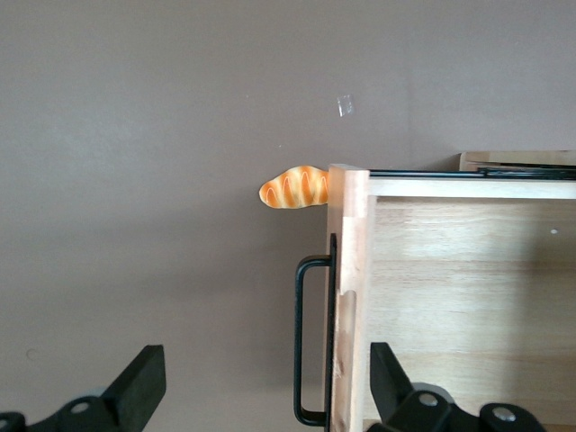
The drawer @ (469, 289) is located 0.280 m from the end effector's fingertips.
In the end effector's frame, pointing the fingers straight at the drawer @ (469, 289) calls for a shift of 0.199 m to the right and 0.051 m down.
